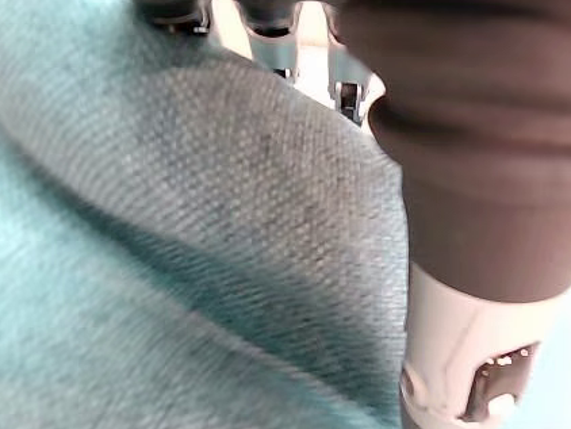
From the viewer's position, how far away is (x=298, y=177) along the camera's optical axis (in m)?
0.111

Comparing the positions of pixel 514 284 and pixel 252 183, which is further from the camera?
pixel 252 183

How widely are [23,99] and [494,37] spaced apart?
132 millimetres

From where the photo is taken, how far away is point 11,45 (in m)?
0.138

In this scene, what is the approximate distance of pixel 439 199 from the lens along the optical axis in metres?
0.060

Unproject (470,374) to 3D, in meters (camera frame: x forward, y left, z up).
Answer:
(0.067, -0.032, -0.028)

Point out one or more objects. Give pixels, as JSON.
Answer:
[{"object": "teal cushion", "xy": [110, 301]}]

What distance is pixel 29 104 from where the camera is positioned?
5.22 inches

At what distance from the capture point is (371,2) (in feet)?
0.203

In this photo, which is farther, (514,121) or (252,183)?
(252,183)

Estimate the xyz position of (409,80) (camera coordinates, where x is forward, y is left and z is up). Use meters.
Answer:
(0.060, -0.018, 0.020)

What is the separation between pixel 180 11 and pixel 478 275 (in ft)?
0.334

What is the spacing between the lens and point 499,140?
0.162 ft

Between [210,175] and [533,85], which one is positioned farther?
[210,175]

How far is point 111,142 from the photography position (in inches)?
4.71

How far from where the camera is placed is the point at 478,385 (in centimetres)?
6.7
